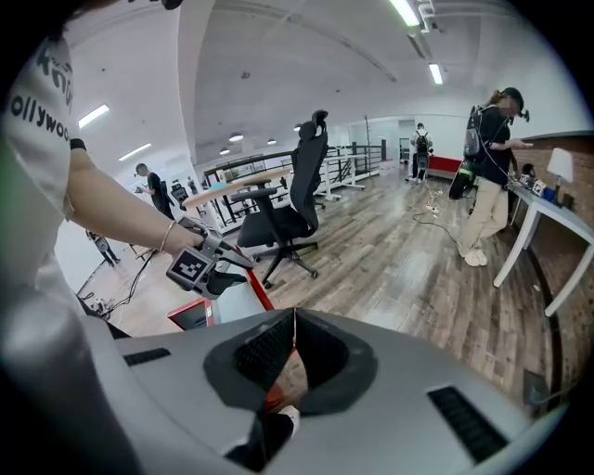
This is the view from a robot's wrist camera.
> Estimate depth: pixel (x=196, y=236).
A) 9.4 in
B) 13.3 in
A
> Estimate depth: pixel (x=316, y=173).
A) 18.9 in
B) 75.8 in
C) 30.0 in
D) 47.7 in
C
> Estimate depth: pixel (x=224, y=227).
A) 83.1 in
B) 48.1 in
A
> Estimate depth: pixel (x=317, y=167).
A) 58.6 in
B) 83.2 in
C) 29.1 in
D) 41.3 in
C
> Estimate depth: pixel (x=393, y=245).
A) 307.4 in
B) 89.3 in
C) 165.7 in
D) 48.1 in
D
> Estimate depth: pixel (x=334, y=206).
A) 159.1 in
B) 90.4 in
B
